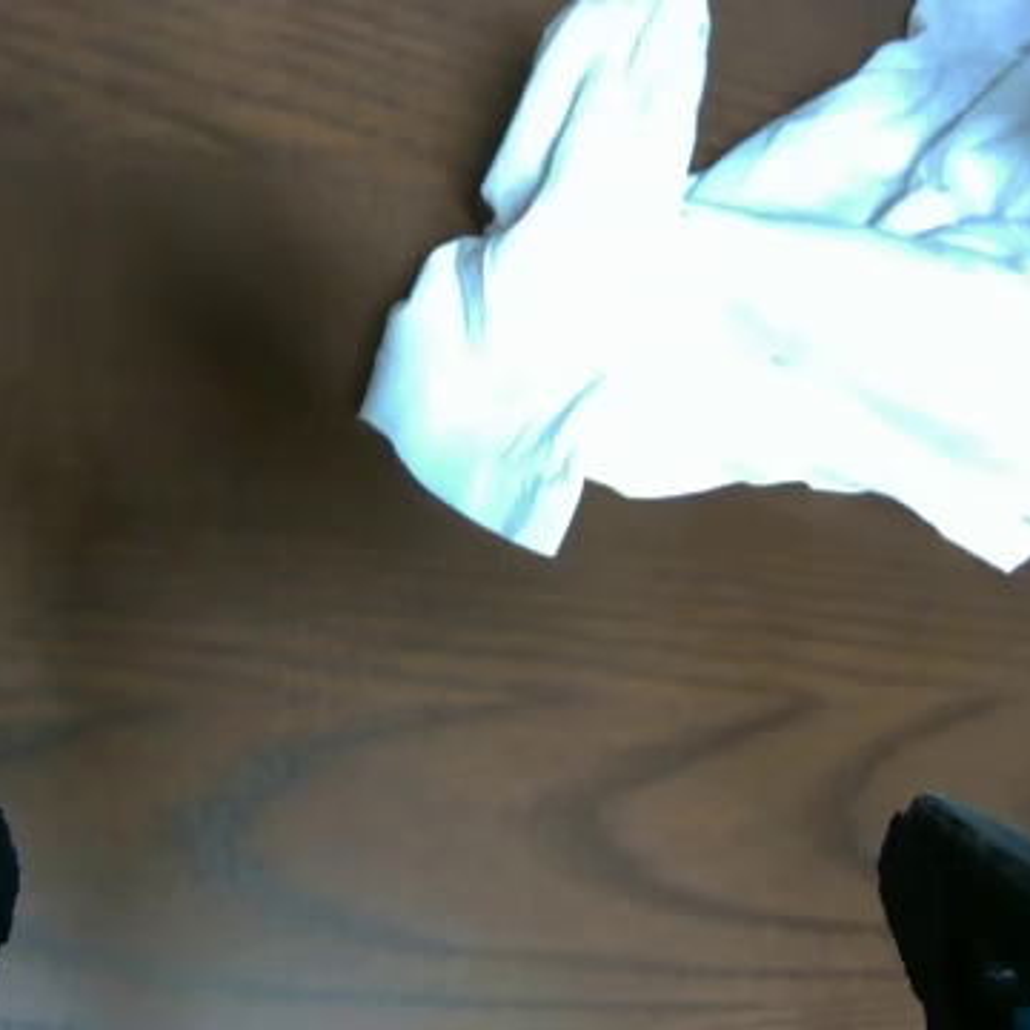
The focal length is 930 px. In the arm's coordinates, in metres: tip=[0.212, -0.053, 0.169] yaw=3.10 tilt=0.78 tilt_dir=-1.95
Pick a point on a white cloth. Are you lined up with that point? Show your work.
White cloth: pixel (982, 304)
Going straight down, the gripper lands at: (244, 800)
Error right in the image ≈ 0.277 m
Error up in the image ≈ 0.194 m
Image right, in the arm's axes = (cos(yaw), sin(yaw)) = (cos(3.10), sin(3.10)) = (-0.999, 0.042)
Image up, in the arm's axes = (-sin(yaw), cos(yaw)) = (-0.042, -0.999)
Move = error right × image right + error up × image up = 0.277 × (-0.999, 0.042) + 0.194 × (-0.042, -0.999) = (-0.285, -0.182) m
Goal = tip + move = (0.212, -0.053) + (-0.285, -0.182) = (-0.073, -0.235) m
Length of the move = √((-0.285)² + (-0.182)²) = 0.338 m
Lined up (within 0.02 m)? 0.338 ≥ 0.02, so no
